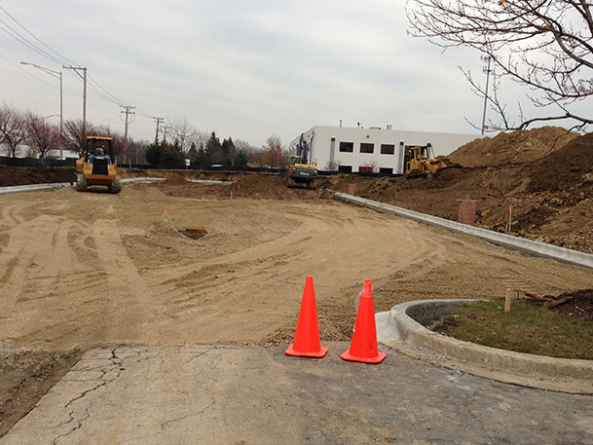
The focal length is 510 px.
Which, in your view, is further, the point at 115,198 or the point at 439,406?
the point at 115,198

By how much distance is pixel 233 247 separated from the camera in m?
13.3

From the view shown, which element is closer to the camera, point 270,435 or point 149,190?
point 270,435

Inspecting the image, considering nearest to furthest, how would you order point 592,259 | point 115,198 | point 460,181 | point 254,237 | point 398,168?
point 592,259
point 254,237
point 115,198
point 460,181
point 398,168

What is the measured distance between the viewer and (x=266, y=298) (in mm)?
8498

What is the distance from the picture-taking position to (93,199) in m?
25.2

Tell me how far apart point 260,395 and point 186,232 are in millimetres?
11411

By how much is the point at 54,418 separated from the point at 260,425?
156 cm

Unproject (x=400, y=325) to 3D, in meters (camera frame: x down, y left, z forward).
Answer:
(1.26, -1.28, 6.29)

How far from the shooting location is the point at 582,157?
24531mm

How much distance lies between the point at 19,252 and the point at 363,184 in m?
32.3

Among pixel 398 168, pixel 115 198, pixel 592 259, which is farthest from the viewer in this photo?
pixel 398 168

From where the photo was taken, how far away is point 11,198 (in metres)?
22.8

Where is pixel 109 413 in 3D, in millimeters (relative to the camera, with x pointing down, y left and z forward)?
(1468, 1438, 3976)

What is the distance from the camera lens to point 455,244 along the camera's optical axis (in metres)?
15.1

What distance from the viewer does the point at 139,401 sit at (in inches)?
165

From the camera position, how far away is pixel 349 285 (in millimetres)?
9669

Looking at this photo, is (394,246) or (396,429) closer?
(396,429)

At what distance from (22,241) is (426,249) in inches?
400

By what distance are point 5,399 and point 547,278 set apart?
10244mm

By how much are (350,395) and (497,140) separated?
38462 mm

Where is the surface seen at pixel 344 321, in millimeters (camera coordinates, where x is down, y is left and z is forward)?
(1395, -671, 7219)

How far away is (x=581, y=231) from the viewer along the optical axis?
51.2 feet
